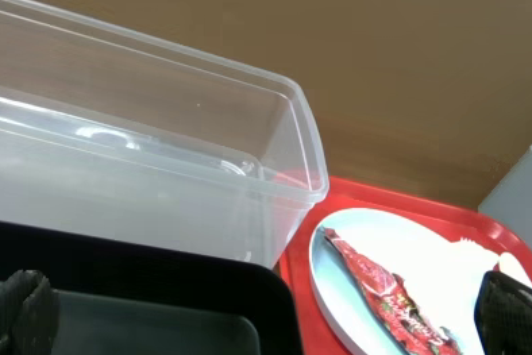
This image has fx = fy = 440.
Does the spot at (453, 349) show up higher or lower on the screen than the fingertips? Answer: Lower.
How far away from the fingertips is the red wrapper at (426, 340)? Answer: 26.8 centimeters.
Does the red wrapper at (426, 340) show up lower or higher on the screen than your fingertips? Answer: Lower.
